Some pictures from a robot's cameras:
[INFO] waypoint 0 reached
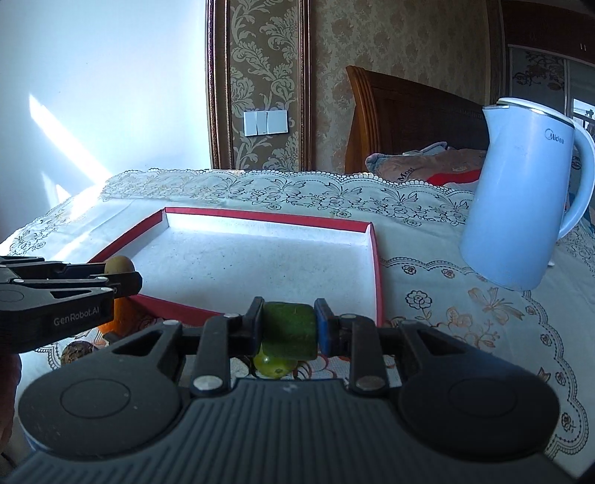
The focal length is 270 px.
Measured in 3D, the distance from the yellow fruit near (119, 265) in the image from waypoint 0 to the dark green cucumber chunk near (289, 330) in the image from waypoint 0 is 0.156 m.
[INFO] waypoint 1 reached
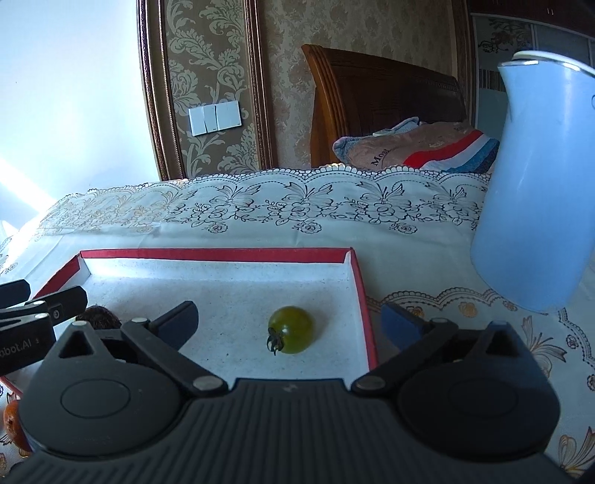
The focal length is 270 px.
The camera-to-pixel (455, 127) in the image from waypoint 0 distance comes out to 1.539 m.
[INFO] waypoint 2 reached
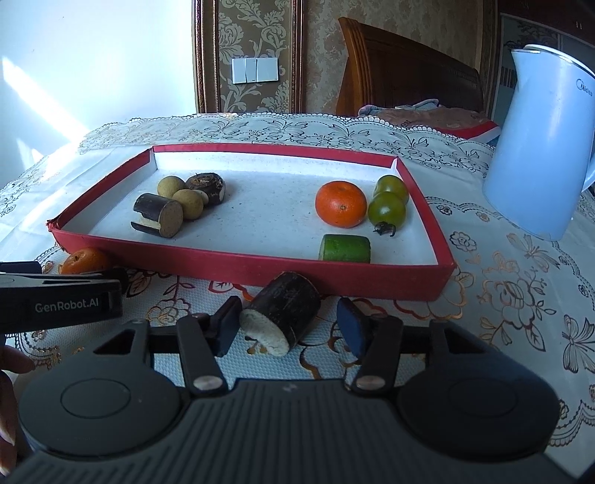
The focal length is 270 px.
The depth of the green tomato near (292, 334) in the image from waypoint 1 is 0.173 m.
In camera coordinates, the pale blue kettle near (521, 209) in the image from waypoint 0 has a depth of 0.245 m.
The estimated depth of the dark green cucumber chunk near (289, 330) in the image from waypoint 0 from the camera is 0.115 m.
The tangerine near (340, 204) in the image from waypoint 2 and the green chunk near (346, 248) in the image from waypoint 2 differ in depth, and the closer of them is the green chunk.
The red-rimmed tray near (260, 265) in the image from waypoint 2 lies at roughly 0.164 m from the camera.
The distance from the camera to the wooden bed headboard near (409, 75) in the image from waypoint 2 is 1.185 m.
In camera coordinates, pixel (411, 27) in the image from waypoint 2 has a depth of 1.165 m.
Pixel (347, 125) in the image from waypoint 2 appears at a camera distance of 0.517 m.
